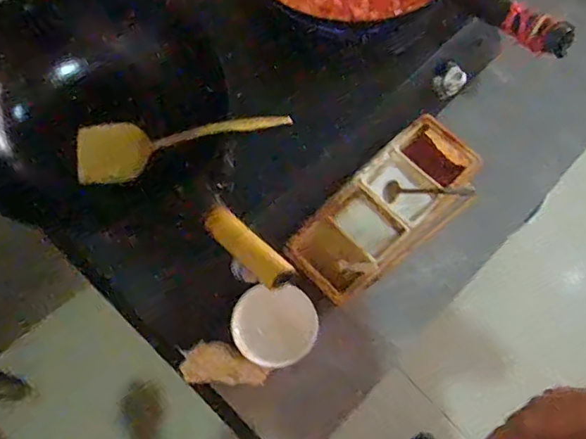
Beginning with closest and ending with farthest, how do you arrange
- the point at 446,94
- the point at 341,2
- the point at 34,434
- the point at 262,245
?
the point at 262,245 → the point at 341,2 → the point at 446,94 → the point at 34,434

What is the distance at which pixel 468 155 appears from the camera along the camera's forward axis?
2.632ft

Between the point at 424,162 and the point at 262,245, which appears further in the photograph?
the point at 424,162

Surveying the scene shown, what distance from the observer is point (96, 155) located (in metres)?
0.718

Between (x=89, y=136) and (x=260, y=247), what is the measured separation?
0.942ft

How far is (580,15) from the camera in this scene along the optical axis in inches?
40.00

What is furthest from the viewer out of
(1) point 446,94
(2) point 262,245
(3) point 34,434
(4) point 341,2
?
(3) point 34,434

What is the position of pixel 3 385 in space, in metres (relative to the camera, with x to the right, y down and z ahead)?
(-0.711, 0.414, 1.407)

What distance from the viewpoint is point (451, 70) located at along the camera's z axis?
31.67 inches

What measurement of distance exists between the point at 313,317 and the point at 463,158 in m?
0.332

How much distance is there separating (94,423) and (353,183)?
3.987 feet

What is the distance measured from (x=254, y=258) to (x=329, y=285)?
0.185m

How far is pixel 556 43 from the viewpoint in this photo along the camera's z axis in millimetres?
595

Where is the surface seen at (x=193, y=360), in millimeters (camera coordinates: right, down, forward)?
(-137, 198, 767)

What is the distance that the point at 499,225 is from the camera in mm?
848

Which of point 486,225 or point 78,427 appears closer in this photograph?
point 486,225

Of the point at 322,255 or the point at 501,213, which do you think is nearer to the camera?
the point at 322,255

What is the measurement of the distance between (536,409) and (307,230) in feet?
1.271

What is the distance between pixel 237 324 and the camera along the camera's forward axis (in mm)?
753

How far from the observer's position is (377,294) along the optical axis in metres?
0.788

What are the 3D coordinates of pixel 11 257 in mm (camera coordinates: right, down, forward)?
(-665, 90, 1351)

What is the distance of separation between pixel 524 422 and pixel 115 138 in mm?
589

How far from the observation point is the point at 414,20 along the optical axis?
29.77 inches
